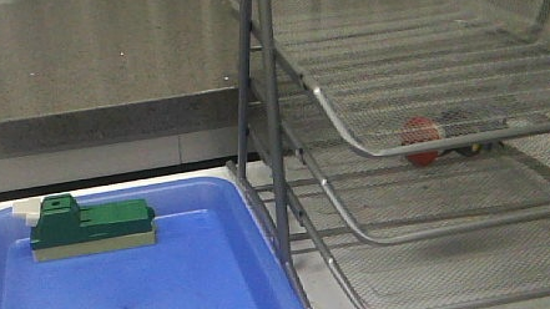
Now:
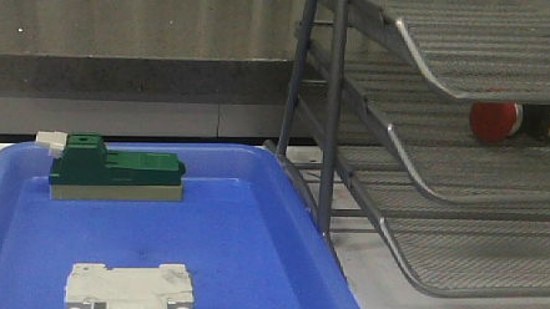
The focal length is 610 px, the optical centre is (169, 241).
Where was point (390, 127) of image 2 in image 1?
[324, 181]
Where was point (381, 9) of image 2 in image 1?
[300, 75]
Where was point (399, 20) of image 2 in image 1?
[316, 88]
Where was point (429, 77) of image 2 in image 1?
[348, 140]
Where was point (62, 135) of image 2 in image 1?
[36, 202]
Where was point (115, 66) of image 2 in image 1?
[74, 119]
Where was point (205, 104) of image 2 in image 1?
[165, 138]
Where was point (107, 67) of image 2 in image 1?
[68, 121]
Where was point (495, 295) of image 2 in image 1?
out of view
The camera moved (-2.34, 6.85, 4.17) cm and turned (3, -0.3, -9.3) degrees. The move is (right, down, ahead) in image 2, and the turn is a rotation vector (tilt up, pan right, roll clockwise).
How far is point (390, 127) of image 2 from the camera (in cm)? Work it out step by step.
Match in image 1: (324, 181)
Lens distortion: small
Corrected for the turn = (324, 181) rotated by (-3, 0.3, 9.3) degrees = (332, 239)
Parallax in y = 239 - 127 = 112 px
Pixels from centre = 239 - 241 = -2 px
Depth = (focal length * move down - pixels from centre * move ahead) / parallax = (610 * 6.85 - (-2) * 4.17) / 112 = (4178.5 - (-8.34)) / 112 = 4186.84 / 112 = 37.4 cm
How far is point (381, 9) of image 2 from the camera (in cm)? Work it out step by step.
Match in image 1: (300, 75)
Lens distortion: small
Corrected for the turn = (300, 75) rotated by (-3, 0.3, 9.3) degrees = (324, 132)
Parallax in y = 132 - 9 = 123 px
Pixels from centre = 132 - 241 = -109 px
Depth = (focal length * move down - pixels from centre * move ahead) / parallax = (610 * 6.85 - (-109) * 4.17) / 123 = (4178.5 - (-454.53)) / 123 = 4633.03 / 123 = 37.7 cm
